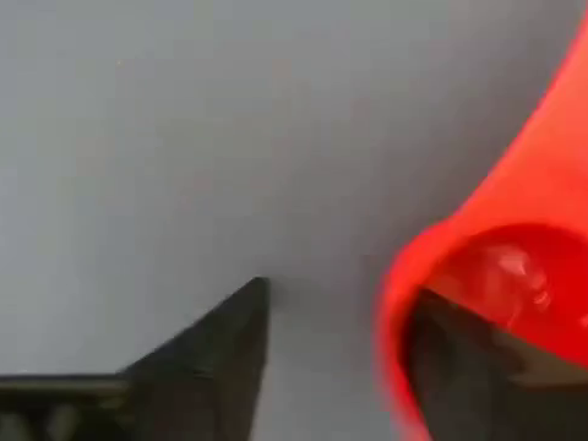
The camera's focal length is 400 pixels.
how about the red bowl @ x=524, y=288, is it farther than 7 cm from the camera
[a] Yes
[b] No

[a]

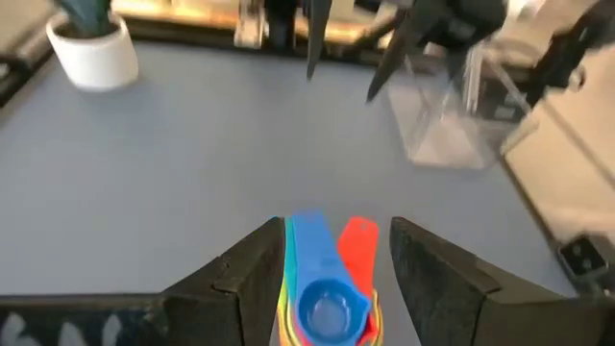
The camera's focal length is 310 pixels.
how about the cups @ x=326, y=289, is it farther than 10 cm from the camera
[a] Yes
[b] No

[a]

